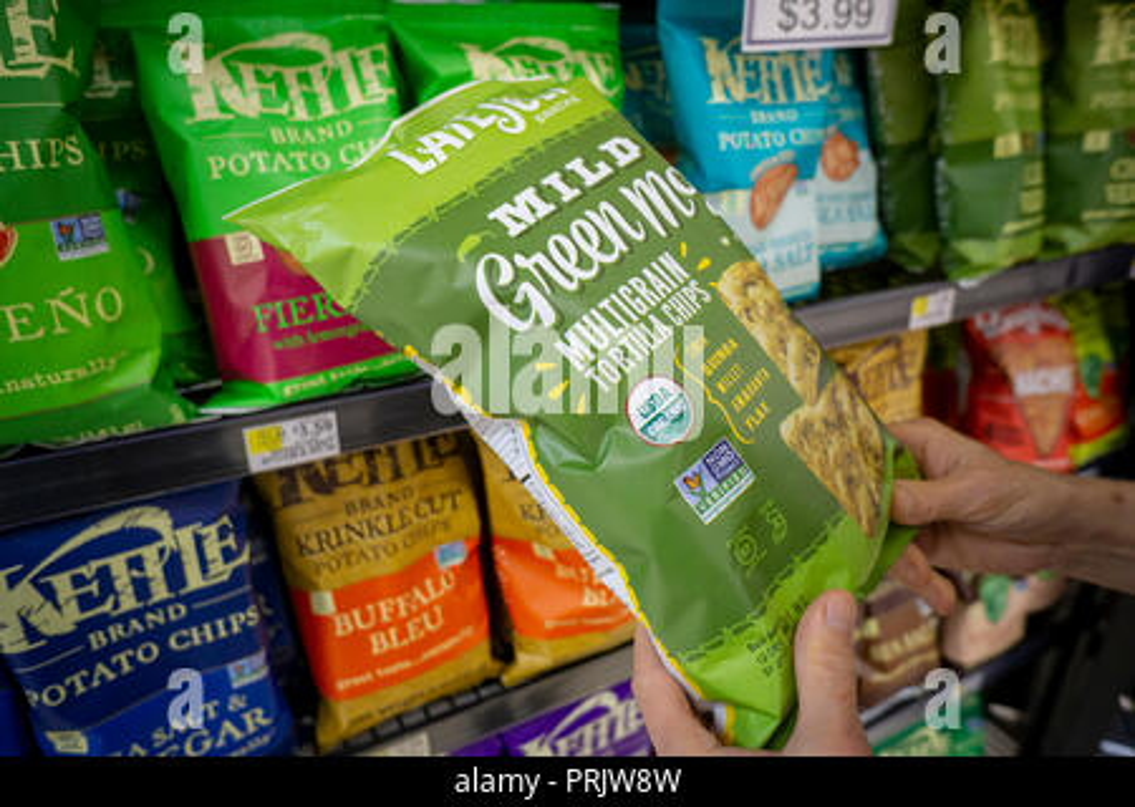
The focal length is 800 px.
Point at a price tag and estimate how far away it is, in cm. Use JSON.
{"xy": [291, 442], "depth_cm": 53.6}
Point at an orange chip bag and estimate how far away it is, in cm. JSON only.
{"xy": [384, 578], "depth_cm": 66.0}
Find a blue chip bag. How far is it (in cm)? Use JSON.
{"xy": [848, 177], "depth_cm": 77.3}
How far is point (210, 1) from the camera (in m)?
0.515
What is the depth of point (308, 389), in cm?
55.0
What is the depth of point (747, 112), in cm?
67.5
